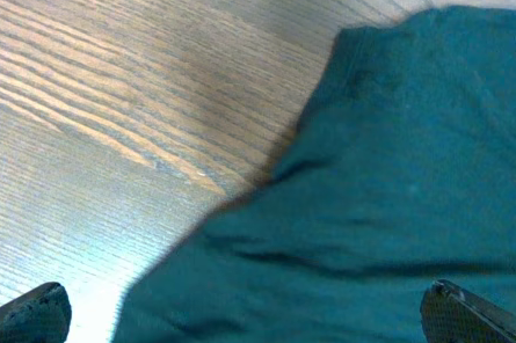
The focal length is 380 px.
The gap from the gripper tips to the dark fabric seen at (434,185) is around 28 centimetres.
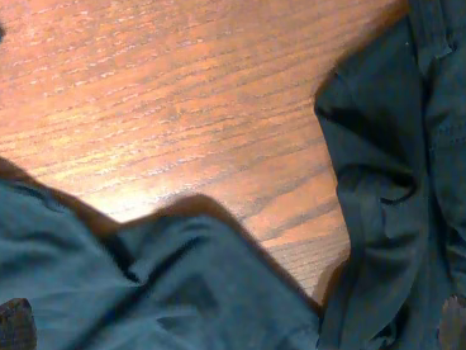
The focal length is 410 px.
The gap from the gripper tips to the fabric seen at (176,327) is around 21 centimetres.
